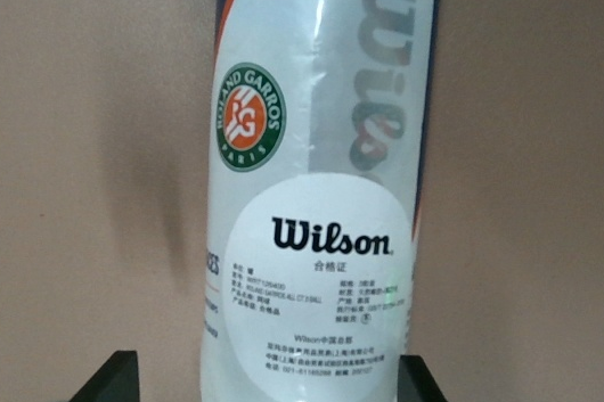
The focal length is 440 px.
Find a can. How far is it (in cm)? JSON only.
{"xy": [311, 163], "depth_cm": 12.2}
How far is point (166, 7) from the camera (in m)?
0.185
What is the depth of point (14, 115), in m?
0.192
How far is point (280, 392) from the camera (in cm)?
13.1
